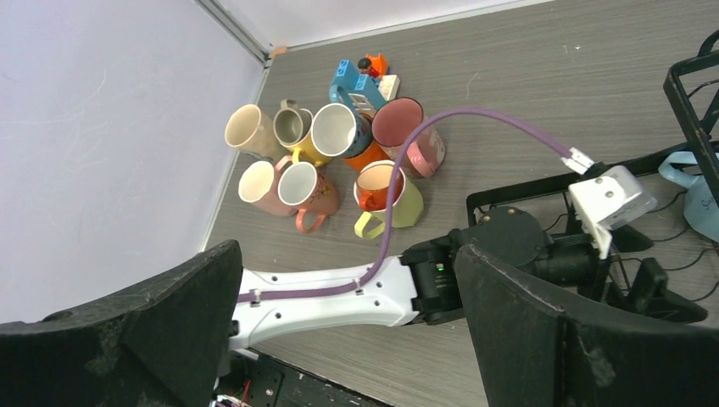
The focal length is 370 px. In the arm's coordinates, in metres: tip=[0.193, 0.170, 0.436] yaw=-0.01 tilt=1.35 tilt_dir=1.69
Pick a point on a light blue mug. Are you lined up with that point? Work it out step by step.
Light blue mug: at (699, 203)
Where the gripper would land, going straight down: (509, 341)
Gap right in the image ≈ 0.220 m
Gap up in the image ≈ 0.117 m
Image right, in the arm's axes = (cos(yaw), sin(yaw)) = (cos(-0.01), sin(-0.01)) = (1.000, -0.010)
Image up, in the arm's axes = (-sin(yaw), cos(yaw)) = (0.010, 1.000)
Move = gap right × image right + gap up × image up = 0.220 × (1.000, -0.010) + 0.117 × (0.010, 1.000) = (0.221, 0.115) m
New position = tip + move = (0.193, 0.170) + (0.221, 0.115) = (0.414, 0.285) m
Length of the move = √(0.221² + 0.115²) = 0.249 m
Lined up (within 0.02 m)? 0.249 ≥ 0.02, so no
